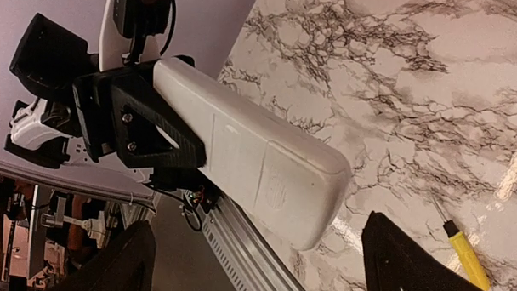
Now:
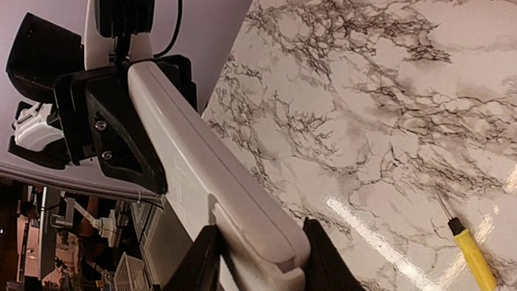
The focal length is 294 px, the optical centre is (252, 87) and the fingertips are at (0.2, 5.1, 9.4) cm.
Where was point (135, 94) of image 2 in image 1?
[165, 84]
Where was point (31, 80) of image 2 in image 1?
[36, 80]
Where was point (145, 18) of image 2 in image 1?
[163, 20]
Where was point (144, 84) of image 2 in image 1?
[178, 74]
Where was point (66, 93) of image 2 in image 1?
[89, 91]
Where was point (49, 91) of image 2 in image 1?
[61, 90]
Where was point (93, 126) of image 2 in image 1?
[120, 119]
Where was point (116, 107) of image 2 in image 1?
[147, 98]
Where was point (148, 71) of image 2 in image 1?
[178, 64]
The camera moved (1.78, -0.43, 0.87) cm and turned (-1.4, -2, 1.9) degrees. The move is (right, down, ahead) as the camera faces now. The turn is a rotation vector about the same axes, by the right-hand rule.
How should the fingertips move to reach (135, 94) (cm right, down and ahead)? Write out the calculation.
Match in image 1: (165, 84)
Lens distortion: too large to triangulate
Depth by eye ~ 14.5 cm
Right of the camera ~ -6.1 cm
Down from the camera ~ 0.3 cm
From the fingertips = (right, down, depth) - fingertips = (-6.1, 0.3, 14.5) - (0.2, 5.1, 9.4) = (-6.3, -4.8, 5.1) cm
Between the fingers? no
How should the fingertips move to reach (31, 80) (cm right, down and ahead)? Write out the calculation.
Match in image 1: (36, 80)
Lens distortion: too large to triangulate
Depth by eye ~ 19.5 cm
Right of the camera ~ -18.4 cm
Down from the camera ~ -0.6 cm
From the fingertips = (right, down, depth) - fingertips = (-18.4, -0.6, 19.5) - (0.2, 5.1, 9.4) = (-18.6, -5.7, 10.1) cm
Between the fingers? no
